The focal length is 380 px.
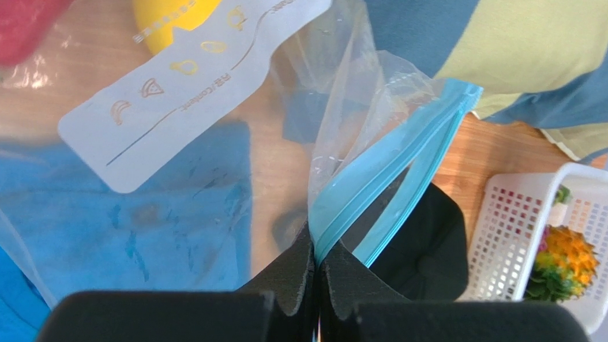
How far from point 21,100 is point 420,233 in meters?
0.296

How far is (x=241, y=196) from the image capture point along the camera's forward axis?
1.031 ft

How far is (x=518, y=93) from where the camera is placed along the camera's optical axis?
0.393 m

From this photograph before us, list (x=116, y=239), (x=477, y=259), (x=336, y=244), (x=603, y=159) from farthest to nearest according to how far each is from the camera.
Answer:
(x=603, y=159), (x=477, y=259), (x=116, y=239), (x=336, y=244)

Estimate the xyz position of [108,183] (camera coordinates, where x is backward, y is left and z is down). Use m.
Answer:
(-0.258, 0.132, 0.008)

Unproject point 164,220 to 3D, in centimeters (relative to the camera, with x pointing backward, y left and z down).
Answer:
(-28.0, 10.3, 3.6)

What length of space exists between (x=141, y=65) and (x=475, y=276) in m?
0.472

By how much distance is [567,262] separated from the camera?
525 millimetres

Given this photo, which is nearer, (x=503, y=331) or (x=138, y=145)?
(x=503, y=331)

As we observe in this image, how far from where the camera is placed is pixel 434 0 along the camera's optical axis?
242mm

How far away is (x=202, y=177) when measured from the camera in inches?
11.46

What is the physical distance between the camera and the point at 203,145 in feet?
0.943

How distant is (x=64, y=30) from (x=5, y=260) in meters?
0.148

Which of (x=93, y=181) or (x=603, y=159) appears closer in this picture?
(x=93, y=181)

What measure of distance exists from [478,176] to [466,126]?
0.082m

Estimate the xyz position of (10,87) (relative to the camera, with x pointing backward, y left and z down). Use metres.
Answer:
(-0.231, 0.176, -0.050)

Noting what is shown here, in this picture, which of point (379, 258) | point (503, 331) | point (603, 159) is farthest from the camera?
point (603, 159)

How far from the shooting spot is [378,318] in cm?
3.2

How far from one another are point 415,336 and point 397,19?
0.823 ft

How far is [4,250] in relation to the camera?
23.5 centimetres

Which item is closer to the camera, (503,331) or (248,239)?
(503,331)

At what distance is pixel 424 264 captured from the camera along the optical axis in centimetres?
29.9

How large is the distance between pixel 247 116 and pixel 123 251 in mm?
135
